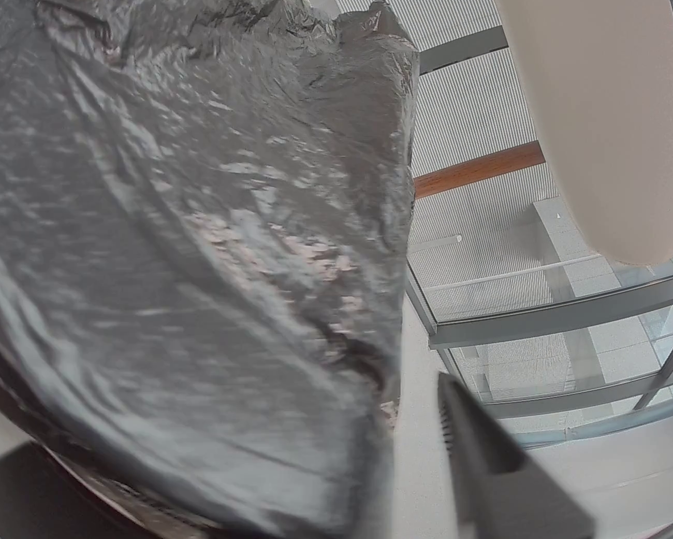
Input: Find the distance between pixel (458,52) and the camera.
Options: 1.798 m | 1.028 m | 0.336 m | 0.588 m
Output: 0.588 m
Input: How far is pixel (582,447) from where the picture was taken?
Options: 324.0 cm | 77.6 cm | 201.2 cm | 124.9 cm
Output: 201.2 cm
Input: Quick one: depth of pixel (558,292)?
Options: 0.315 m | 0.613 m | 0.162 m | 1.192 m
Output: 1.192 m
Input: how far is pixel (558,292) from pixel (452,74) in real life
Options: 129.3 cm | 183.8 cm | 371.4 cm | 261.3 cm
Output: 129.3 cm
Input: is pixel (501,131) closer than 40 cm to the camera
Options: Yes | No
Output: No
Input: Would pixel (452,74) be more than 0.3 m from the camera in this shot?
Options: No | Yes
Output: Yes
